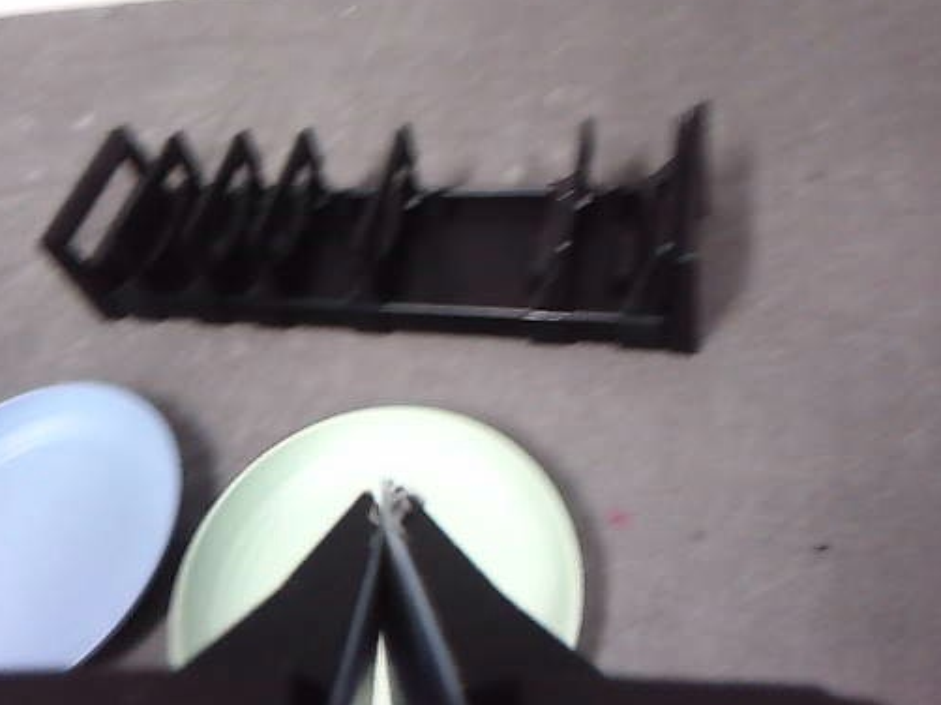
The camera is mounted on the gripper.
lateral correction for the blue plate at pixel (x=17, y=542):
left 22.1 cm
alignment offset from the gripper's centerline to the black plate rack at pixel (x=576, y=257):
right 11.1 cm; down 6.1 cm
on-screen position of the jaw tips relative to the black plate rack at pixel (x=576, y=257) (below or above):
below
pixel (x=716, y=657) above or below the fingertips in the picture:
below
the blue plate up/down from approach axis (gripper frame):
down 21.6 cm
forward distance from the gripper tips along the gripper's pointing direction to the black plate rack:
37.9 cm
